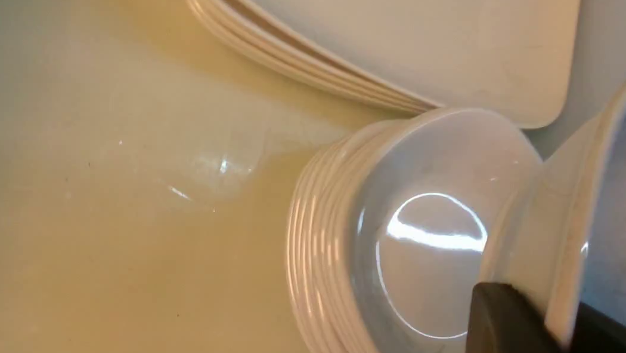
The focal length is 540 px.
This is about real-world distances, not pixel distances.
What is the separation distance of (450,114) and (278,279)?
12.1 centimetres

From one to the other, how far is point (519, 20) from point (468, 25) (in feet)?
0.12

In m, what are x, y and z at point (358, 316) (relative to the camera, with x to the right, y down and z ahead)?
(0.017, 0.052, 0.199)

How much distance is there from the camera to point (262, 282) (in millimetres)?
267

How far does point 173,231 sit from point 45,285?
56 mm

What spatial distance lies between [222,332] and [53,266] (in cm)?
8.0

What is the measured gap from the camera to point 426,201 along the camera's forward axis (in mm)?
226

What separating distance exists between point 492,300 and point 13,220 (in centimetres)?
19.8

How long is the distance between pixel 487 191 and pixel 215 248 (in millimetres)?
129

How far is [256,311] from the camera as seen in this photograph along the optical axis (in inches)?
10.39

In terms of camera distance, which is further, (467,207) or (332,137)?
(332,137)

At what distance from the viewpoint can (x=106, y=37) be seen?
0.828 ft

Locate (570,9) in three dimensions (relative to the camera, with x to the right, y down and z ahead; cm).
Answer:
(15.2, -9.8, 31.7)

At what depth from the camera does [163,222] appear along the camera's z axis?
0.824 feet

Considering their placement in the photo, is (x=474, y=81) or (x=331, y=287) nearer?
(x=331, y=287)

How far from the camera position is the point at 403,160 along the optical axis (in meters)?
0.21

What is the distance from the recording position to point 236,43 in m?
0.25

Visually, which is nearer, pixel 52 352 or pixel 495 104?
pixel 52 352

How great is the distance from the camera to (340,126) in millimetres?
295

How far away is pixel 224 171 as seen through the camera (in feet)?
0.88

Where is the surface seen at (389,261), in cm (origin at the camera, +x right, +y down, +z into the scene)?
(3.1, 3.5, 21.9)
